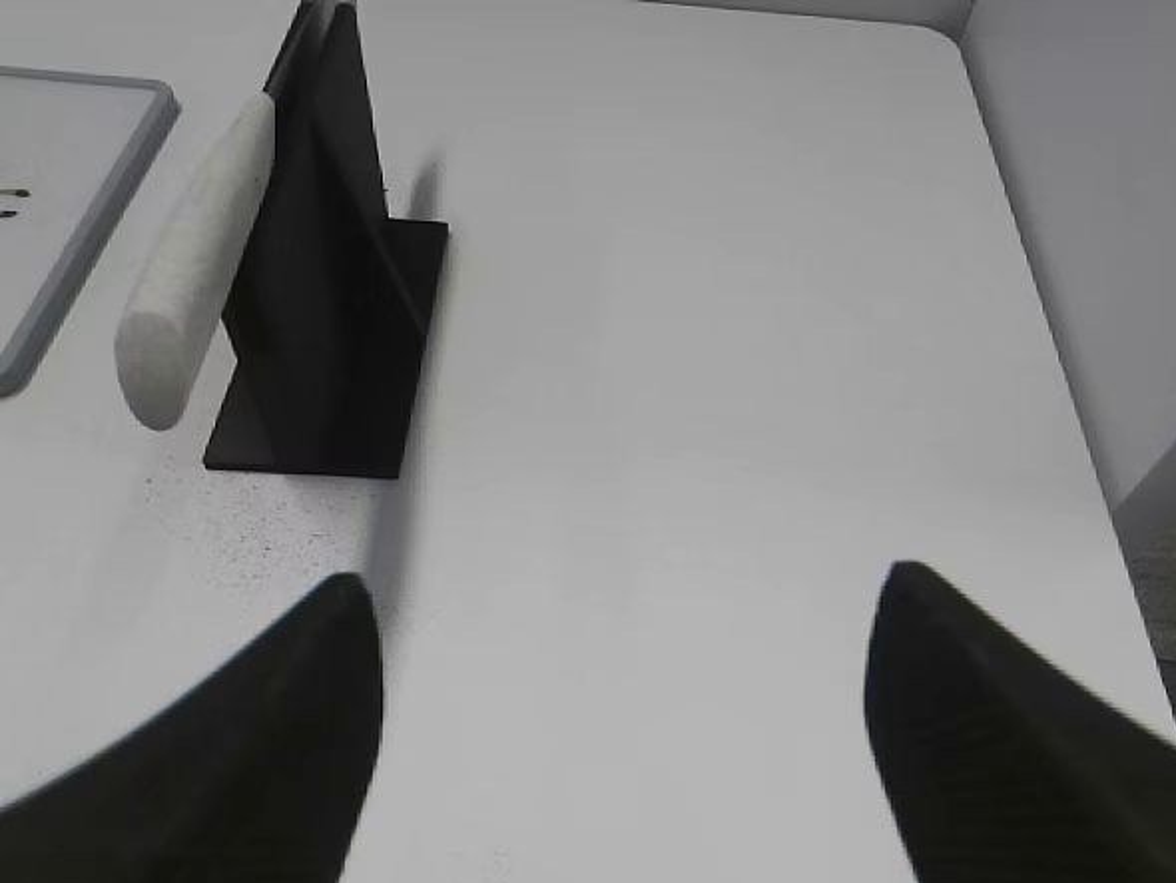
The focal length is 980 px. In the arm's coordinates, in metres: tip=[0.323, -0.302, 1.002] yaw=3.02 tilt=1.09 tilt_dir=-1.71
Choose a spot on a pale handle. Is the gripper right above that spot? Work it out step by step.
Pale handle: pixel (184, 288)
Spot straight below the gripper: below the picture
Gap right in the picture ≈ -0.112 m
Gap up in the picture ≈ 0.139 m
Picture right, in the arm's axes = (cos(yaw), sin(yaw)) = (cos(3.02), sin(3.02)) = (-0.993, 0.121)
Picture up, in the arm's axes = (-sin(yaw), cos(yaw)) = (-0.121, -0.993)
Move = gap right × picture right + gap up × picture up = -0.112 × (-0.993, 0.121) + 0.139 × (-0.121, -0.993) = (0.094, -0.152) m
New position = tip + move = (0.323, -0.302) + (0.094, -0.152) = (0.417, -0.454) m
Length of the move = √(0.094² + (-0.152)²) = 0.179 m
Lined up (within 0.02 m)? 0.179 ≥ 0.02, so no
